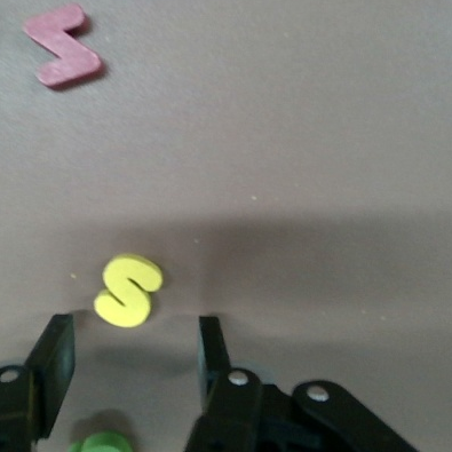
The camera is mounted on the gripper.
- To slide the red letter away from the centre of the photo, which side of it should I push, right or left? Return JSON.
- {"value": "right"}
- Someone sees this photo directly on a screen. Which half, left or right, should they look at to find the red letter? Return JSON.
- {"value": "left"}
